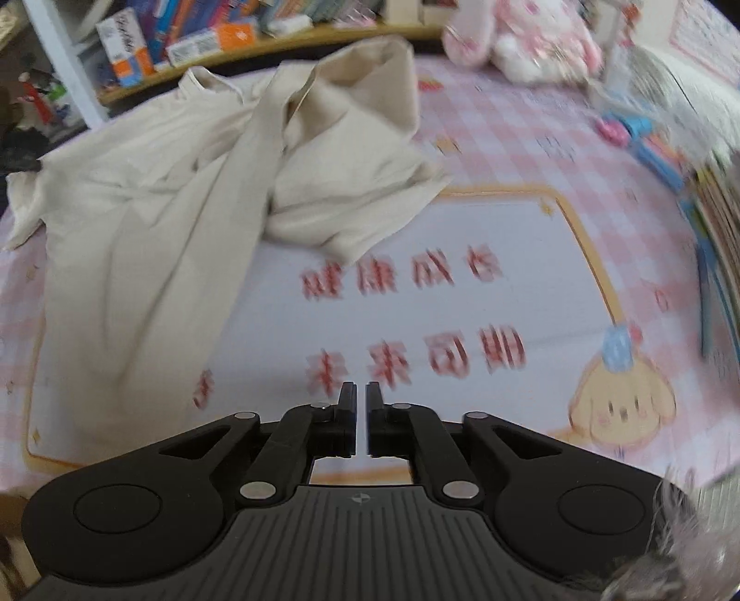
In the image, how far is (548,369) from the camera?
0.619 ft

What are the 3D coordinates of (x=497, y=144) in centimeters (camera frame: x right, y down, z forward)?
(13.7, -15.9, 29.1)

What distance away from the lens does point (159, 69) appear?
1.313 feet

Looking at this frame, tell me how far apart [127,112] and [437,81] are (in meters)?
0.50

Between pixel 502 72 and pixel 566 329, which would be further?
pixel 502 72

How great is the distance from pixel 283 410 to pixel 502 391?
12.7 centimetres

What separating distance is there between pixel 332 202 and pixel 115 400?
8.38 inches

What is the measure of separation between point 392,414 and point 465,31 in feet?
1.58

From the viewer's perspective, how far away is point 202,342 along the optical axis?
0.21m

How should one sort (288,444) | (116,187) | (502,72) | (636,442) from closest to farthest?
(288,444), (636,442), (116,187), (502,72)

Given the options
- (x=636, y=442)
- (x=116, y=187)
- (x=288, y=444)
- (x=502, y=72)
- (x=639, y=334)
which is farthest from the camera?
(x=502, y=72)

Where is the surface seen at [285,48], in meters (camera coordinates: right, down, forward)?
(-0.109, -0.395, 0.409)

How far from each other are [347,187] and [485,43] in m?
0.32

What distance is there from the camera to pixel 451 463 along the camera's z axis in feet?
0.21

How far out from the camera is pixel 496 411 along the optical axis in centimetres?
18.0

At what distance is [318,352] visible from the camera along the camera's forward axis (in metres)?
0.20

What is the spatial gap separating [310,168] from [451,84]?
261mm

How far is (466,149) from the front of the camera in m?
0.29

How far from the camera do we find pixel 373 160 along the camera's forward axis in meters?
0.25

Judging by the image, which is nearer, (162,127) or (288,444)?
(288,444)

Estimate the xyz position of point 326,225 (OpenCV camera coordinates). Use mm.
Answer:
(-22, -57, 237)

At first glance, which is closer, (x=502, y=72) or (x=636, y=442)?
(x=636, y=442)

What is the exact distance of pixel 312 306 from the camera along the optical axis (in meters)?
0.22
